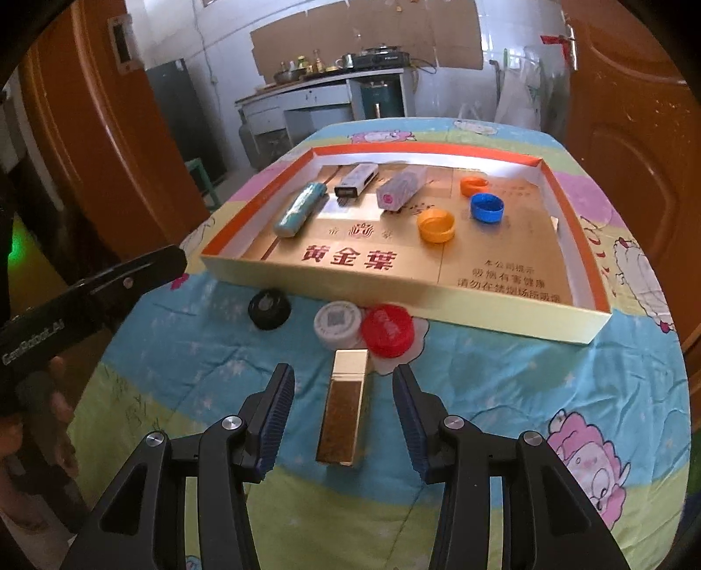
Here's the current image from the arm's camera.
If both were the same real size, which would look smaller in the photo: the white lighter near (357, 179) or the gold lighter near (343, 415)? Answer: the white lighter
Sorting the red cap near (388, 330) and the teal lighter near (300, 209) by pixel row counted from the top, largest first, which ends up first in the list: the red cap near (388, 330) or the teal lighter near (300, 209)? Answer: the red cap
Suppose the teal lighter near (300, 209) is pushed on its right side, camera view. Does it slide toward the blue cap near (487, 207)? Answer: no
If pixel size alone were used to judge real size, would that method underestimate or overestimate the red cap near (388, 330) relative to the white lighter near (357, 179)? Answer: overestimate
